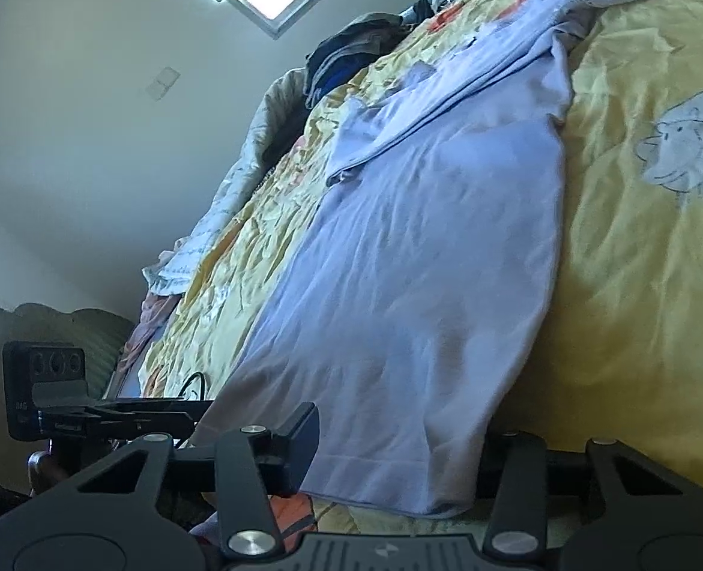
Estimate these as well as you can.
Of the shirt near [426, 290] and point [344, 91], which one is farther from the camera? Point [344, 91]
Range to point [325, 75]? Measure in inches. 37.7 inches
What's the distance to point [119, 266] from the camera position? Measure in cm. 230.4 centimetres
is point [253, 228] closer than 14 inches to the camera No
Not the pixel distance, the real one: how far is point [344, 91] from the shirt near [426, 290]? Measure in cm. 78.4 centimetres
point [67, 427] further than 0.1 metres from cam Yes
